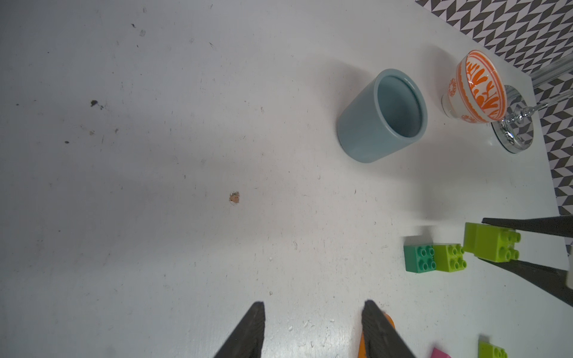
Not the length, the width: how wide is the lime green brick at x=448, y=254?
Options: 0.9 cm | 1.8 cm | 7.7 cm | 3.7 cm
3.7 cm
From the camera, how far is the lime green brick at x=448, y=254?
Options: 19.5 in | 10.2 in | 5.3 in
10.2 in
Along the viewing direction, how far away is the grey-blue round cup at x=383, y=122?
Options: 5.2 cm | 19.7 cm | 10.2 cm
19.7 cm
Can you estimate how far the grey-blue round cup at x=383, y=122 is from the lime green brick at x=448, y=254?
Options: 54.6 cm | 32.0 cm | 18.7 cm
18.7 cm
